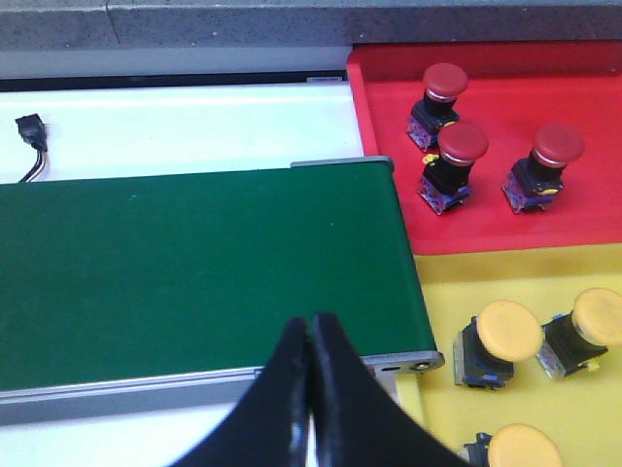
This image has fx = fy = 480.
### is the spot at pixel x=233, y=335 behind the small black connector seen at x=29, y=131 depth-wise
No

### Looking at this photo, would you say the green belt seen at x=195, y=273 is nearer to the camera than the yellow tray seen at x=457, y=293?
Yes

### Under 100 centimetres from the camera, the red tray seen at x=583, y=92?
Yes

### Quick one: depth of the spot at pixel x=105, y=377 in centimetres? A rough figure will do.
Around 27 centimetres

